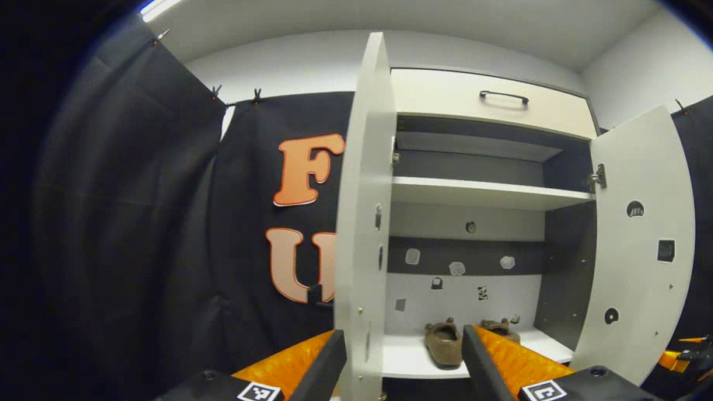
- Using depth, how far is point (463, 102) from the shoe cabinet at (489, 94)? Give it in inches.
- 2.8 inches
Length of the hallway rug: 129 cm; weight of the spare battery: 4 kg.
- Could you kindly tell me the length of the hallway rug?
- 129 cm
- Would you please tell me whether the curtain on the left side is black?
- Yes, the curtain on the left side is black.
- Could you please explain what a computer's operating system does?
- It manages the computer's hardware and lets other programs run on it.
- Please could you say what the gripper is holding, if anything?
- Nothing that can be seen.
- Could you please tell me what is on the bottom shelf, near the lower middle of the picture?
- It is a pair of brown shoes.
